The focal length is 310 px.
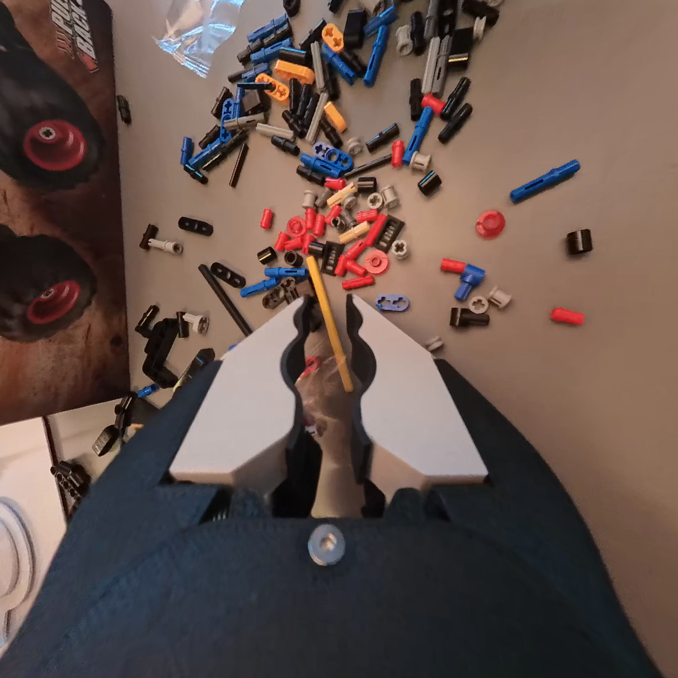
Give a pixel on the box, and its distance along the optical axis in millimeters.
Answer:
[36,203], 154 millimeters

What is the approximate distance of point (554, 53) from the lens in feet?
0.406

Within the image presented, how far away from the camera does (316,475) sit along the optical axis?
0.163 m

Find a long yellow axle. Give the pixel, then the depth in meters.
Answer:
(328, 320), 0.154 meters

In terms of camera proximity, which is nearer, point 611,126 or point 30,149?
point 611,126

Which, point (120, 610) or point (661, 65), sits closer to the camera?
point (120, 610)

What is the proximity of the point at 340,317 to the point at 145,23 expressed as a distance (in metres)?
0.230

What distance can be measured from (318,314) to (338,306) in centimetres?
1.1

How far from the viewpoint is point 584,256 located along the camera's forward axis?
0.408 ft

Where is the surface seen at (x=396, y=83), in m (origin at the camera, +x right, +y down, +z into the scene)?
(0.027, -0.122, 0.143)

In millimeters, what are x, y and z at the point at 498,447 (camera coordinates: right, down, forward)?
(35, 24, 70)

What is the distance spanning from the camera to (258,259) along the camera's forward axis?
0.170 m

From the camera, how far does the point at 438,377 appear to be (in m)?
0.089

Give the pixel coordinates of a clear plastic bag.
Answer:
(206, 18)

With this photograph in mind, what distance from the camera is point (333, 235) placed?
0.156m

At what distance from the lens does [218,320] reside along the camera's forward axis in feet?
0.590

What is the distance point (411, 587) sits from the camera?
0.046 m

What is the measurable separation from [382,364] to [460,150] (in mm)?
110

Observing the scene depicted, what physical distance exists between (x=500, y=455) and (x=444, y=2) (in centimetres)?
18.5

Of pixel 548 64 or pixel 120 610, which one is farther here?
pixel 548 64
